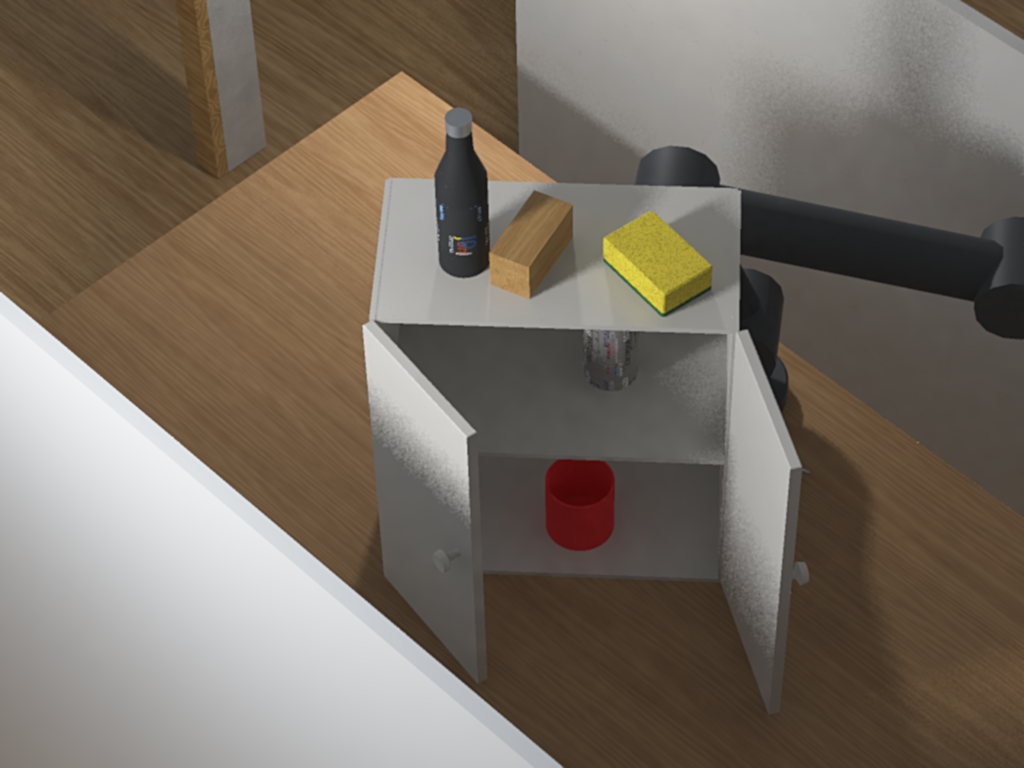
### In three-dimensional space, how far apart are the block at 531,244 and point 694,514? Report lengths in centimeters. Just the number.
57

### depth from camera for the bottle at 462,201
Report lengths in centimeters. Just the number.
334

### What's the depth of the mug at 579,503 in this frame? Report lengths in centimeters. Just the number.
382

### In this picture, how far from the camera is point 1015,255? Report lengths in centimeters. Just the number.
370

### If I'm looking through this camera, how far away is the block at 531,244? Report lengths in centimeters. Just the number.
340

